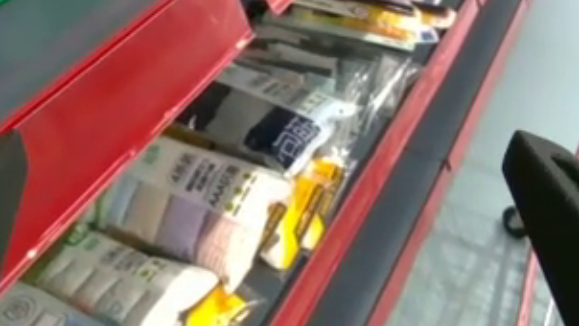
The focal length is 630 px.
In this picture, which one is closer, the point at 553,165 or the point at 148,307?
the point at 553,165

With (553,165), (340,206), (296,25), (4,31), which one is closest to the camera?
(553,165)

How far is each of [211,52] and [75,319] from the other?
1.340ft

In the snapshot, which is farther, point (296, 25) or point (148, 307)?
point (296, 25)

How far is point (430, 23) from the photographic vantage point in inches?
41.42

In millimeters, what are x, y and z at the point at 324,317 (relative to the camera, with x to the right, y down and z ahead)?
(59, 265, 1095)

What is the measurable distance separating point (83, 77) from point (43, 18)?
3.2cm

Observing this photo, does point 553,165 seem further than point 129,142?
No

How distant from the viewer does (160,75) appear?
0.240m

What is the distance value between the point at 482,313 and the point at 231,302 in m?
0.806

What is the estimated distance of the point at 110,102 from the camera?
0.720ft

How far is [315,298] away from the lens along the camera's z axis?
70.9cm

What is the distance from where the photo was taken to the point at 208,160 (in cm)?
68.9

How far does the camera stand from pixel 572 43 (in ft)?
6.648

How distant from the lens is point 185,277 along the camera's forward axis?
2.052ft

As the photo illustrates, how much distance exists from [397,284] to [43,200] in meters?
1.069

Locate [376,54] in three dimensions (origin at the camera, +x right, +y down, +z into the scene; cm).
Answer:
(12.0, -15.1, 91.2)

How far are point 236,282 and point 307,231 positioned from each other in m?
0.106

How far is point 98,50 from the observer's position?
0.713ft

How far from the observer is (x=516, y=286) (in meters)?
1.356

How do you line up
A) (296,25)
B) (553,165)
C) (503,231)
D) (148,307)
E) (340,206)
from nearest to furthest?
(553,165)
(148,307)
(340,206)
(296,25)
(503,231)

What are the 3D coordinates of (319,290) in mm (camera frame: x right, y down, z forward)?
(32, 143, 716)

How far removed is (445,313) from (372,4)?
0.628 metres
